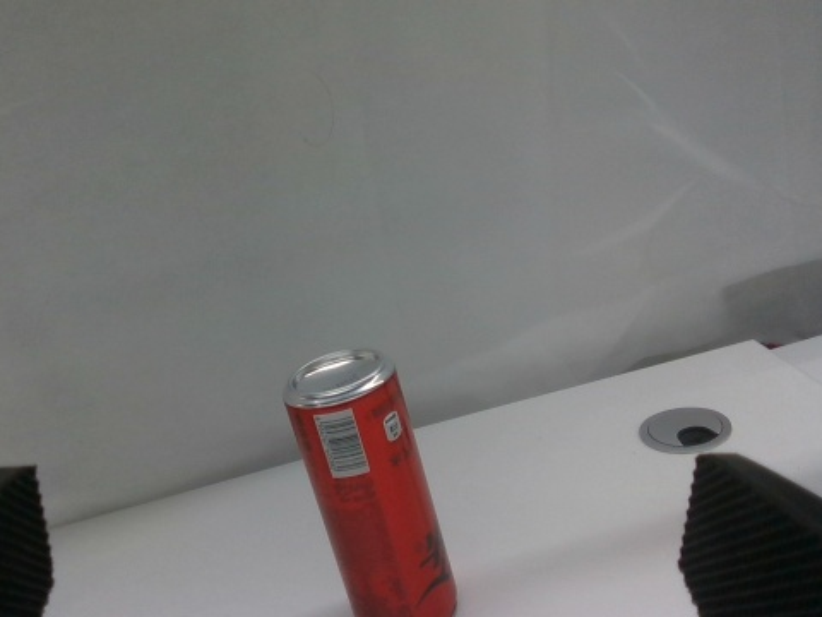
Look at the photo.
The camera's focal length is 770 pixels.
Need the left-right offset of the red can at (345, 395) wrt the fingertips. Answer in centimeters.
0.4 left

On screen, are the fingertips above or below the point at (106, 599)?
above

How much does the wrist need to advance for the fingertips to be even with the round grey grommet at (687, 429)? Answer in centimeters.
34.2

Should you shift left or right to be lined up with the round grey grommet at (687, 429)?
right

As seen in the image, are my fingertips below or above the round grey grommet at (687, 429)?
below

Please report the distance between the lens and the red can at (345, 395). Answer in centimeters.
33.5

